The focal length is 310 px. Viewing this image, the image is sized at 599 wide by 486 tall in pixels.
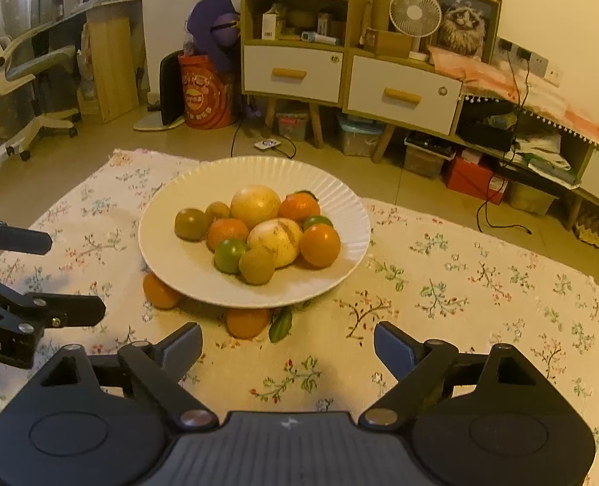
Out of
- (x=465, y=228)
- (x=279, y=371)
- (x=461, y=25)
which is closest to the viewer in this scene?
(x=279, y=371)

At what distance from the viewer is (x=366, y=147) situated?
1.104 meters

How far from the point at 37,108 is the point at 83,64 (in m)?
0.435

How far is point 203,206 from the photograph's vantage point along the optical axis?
12.34 inches

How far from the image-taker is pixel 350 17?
0.792 metres

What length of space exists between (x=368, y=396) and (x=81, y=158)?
4.820 feet

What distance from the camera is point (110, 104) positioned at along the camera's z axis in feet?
4.556

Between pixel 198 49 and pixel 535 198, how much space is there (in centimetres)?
146.0

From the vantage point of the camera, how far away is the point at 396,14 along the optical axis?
0.819 meters

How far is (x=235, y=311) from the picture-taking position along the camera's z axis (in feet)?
0.733

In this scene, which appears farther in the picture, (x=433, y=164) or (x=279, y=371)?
(x=433, y=164)

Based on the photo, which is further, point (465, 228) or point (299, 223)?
point (465, 228)

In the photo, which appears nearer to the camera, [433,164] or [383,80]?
[383,80]

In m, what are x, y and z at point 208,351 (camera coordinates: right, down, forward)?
(-0.069, 0.082, 0.219)

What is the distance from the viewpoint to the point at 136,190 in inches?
14.20

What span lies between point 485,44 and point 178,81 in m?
1.263

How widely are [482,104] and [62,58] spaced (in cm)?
188.1

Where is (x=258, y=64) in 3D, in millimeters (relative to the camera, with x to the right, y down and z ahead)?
(-138, -639, 977)

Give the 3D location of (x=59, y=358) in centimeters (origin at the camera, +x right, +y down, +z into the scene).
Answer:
(-7.1, 3.3, 6.7)

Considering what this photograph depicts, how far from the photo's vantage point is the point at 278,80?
0.999m

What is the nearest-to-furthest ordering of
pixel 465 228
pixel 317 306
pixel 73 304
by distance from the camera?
1. pixel 73 304
2. pixel 317 306
3. pixel 465 228

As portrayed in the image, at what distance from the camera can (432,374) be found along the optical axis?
7.2 cm

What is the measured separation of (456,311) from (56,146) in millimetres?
1833
